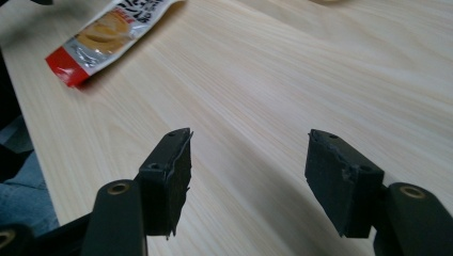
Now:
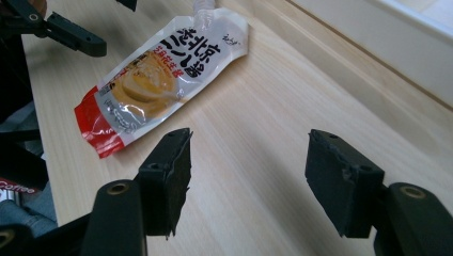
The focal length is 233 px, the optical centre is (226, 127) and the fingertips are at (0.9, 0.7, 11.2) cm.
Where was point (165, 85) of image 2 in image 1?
[120, 29]
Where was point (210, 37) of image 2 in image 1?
out of view
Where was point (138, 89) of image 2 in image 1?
[98, 34]
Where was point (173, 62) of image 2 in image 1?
[127, 15]
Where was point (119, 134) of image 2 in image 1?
[83, 68]
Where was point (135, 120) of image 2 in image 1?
[97, 55]
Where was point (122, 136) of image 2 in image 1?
[86, 69]
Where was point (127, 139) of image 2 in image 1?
[90, 70]
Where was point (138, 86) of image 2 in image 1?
[98, 32]
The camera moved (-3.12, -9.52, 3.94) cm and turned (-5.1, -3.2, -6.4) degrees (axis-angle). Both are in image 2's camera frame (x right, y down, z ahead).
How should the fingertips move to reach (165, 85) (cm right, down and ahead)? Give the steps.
In image 1: (120, 29)
Lens distortion: small
With the camera's turn undone = (120, 29) rotated by (5.1, 3.2, 6.4) degrees = (144, -5)
Parallax in y = -5 - 85 = -90 px
Pixels from centre = -5 - 127 = -132 px
Depth = (focal length × move down - pixels from centre × move ahead) / parallax = (233 × (-9.52) - (-132) × 3.94) / (-90) = (-2218.16 - (-520.08)) / (-90) = -1698.08 / (-90) = 18.9 cm
Right of the camera = (x - centre x) × depth / focal length = (165 - 226) × 18.9 / 233 = -4.9 cm
Down from the camera = (y - centre y) × depth / focal length = (85 - 127) × 18.9 / 233 = -3.4 cm
Offset = (right, down, depth) - fingertips = (-4.9, -3.4, 18.9) - (0.9, 0.7, 11.2) = (-5.8, -4.1, 7.7) cm
Is that point where the fingertips would close? no
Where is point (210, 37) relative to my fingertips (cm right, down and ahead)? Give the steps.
In image 1: out of view, so can't triangulate
Estimated depth ≈ 20.7 cm
Right of the camera = (x - centre x) × depth / focal length = (210 - 226) × 20.7 / 233 = -1.4 cm
Down from the camera = (y - centre y) × depth / focal length = (37 - 127) × 20.7 / 233 = -8.0 cm
Offset = (right, down, depth) - fingertips = (-1.4, -8.0, 20.7) - (0.9, 0.7, 11.2) = (-2.3, -8.7, 9.5) cm
Is that point where the fingertips would close? no
